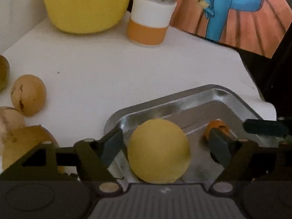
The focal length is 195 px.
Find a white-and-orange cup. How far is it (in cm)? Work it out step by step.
Position in the image: (149, 20)
Opposite edges: (131, 10), (169, 23)
Span in the image = √((169 - 131)² + (23 - 10)²) = 40 px
Real span ≈ 7.5 cm
Depth = focal length × real span / span in the image = 195 × 7.5 / 40 = 36.6 cm
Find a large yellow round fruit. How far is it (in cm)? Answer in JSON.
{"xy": [159, 150], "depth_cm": 14.7}
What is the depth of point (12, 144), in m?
0.10
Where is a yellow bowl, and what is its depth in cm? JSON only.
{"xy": [85, 7], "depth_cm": 27.7}
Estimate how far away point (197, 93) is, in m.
0.27
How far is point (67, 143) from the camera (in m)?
0.17
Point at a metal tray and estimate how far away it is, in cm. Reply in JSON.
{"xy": [216, 96], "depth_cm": 28.8}
